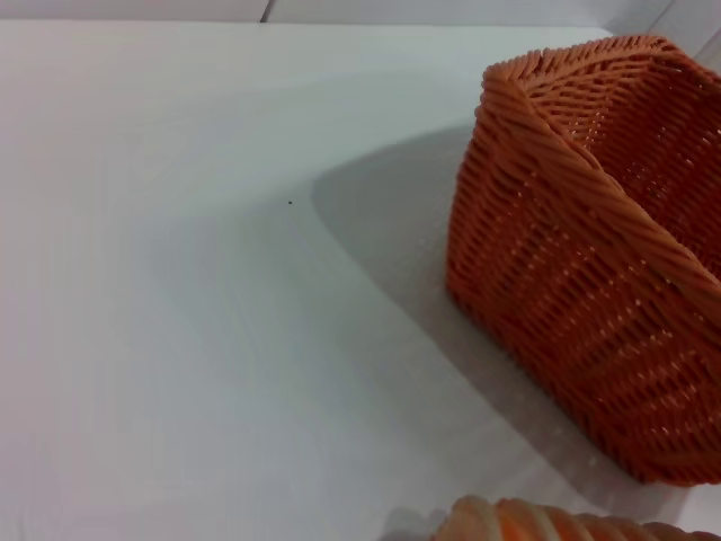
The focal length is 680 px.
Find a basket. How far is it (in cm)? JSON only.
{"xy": [586, 283], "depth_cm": 23.8}
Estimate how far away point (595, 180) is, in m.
0.21
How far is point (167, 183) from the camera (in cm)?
26.2
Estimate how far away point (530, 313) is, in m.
0.26
